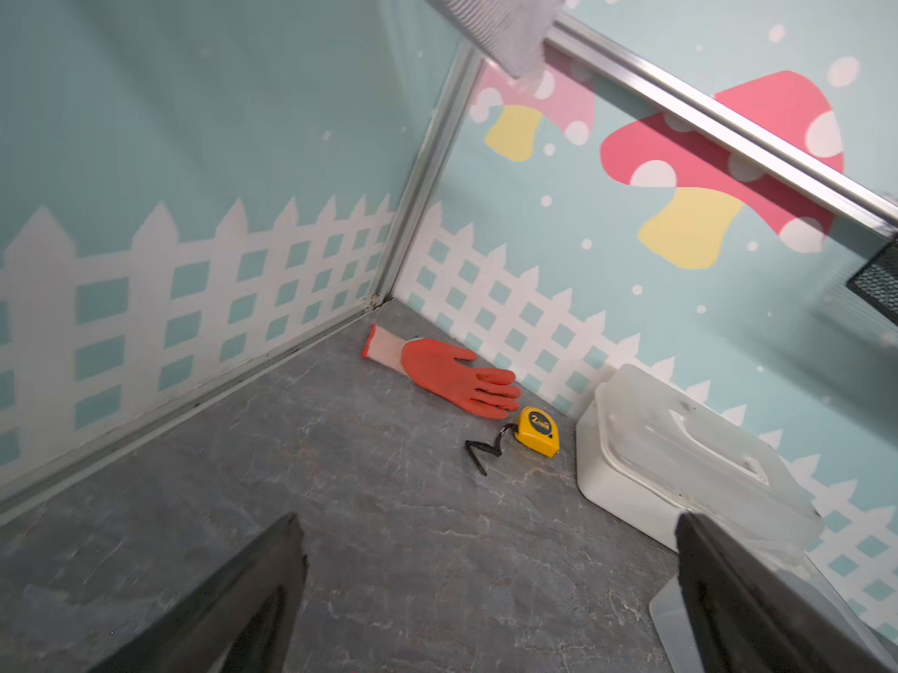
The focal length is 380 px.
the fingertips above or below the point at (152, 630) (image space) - Above
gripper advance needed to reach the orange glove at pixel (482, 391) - 367 mm
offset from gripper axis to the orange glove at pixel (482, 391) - Left 4 mm, down 223 mm
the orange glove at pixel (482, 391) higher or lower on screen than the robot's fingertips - Higher
